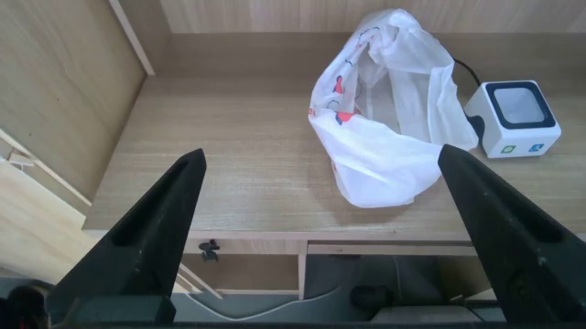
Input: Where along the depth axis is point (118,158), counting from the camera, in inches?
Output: 19.4 inches
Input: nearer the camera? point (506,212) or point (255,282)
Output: point (506,212)
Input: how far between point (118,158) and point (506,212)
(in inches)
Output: 20.9 inches
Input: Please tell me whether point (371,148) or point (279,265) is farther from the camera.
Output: point (279,265)
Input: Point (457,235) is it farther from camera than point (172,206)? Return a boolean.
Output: true
